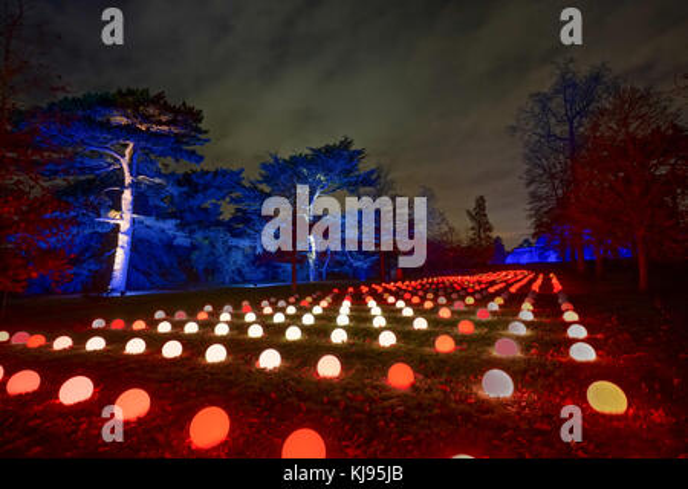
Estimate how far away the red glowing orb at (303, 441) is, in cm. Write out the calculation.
Opposite edges: (281, 447), (326, 447)
True size ≈ 38.9 cm
Size in the image = 326 - 281 = 45 px
Focal length ≈ 310 px
Depth = focal length * true size / size in the image = 310 * 38.9 / 45 = 268.0 cm
